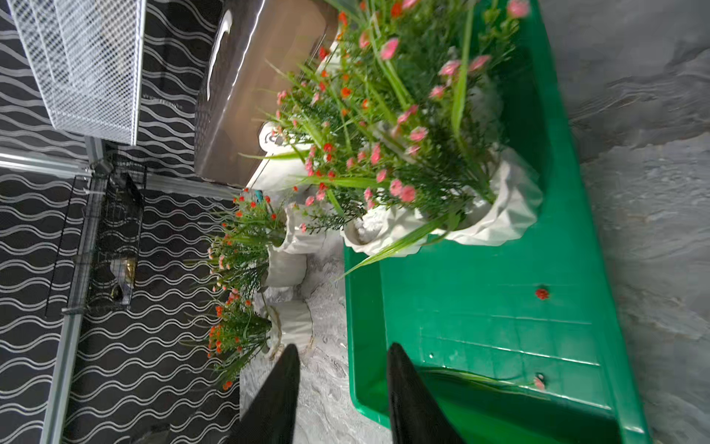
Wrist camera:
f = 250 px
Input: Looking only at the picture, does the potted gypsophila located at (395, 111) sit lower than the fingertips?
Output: No.
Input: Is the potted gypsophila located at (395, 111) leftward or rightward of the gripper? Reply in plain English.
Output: In the photo, the potted gypsophila located at (395, 111) is found to the right of the gripper.
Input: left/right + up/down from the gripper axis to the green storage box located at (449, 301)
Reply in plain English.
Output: Aligning the claw with the green storage box located at (449, 301) in gripper coordinates takes 11.7cm right and 11.6cm down.
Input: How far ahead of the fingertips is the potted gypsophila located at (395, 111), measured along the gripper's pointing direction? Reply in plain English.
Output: In the pointing direction, the distance still to close between the jaws and the potted gypsophila located at (395, 111) is 13.3cm.
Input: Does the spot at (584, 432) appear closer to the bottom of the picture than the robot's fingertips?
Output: Yes.
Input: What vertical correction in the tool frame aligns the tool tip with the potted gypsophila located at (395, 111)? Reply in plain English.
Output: Seen from the wrist camera, the potted gypsophila located at (395, 111) sits off the gripper axis vertically, at 7.2cm up.
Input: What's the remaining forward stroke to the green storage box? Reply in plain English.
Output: The along-axis distance from the fingertips to the green storage box works out to 15.1cm.
